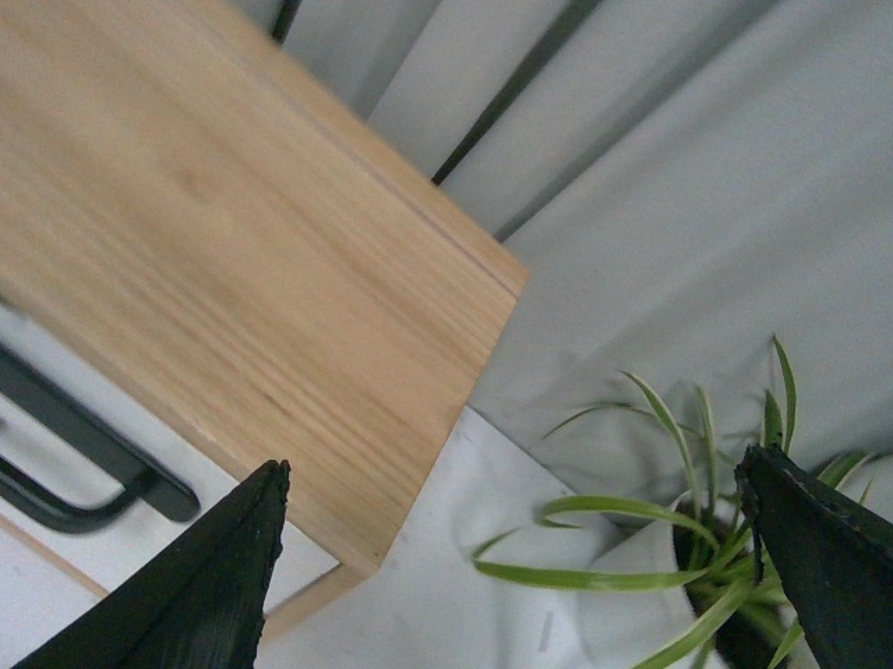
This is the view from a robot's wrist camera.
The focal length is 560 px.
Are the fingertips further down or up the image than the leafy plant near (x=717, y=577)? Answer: Up.
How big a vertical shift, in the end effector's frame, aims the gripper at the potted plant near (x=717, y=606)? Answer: Down 285 mm.
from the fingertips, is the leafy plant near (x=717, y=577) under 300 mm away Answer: No.
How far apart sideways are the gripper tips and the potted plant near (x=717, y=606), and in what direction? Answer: Right 181 mm.
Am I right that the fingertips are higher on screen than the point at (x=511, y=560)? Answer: Yes.
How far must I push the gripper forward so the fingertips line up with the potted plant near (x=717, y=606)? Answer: 166 mm.
